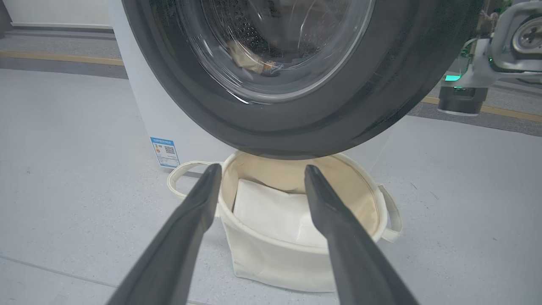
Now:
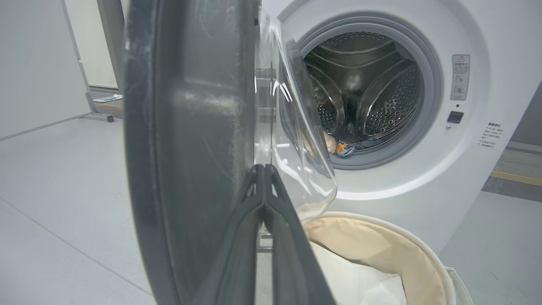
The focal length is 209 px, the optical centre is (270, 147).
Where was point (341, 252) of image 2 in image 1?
[277, 185]
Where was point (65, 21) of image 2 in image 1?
out of view
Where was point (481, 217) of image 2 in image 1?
[404, 137]
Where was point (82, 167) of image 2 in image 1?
out of view
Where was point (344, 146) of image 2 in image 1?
[272, 64]
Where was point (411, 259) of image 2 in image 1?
[344, 180]
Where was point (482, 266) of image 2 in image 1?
[405, 179]
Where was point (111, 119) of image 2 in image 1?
out of view
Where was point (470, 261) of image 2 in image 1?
[395, 176]
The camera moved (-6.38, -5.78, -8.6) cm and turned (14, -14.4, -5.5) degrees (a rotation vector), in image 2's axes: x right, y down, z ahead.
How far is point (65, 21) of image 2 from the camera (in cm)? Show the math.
Same point in image 1: out of view, so can't triangulate
Depth ≈ 138.2 cm
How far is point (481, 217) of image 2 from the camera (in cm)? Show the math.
Same point in image 1: (404, 137)
Lens distortion: too large to triangulate
Depth ≈ 81.3 cm
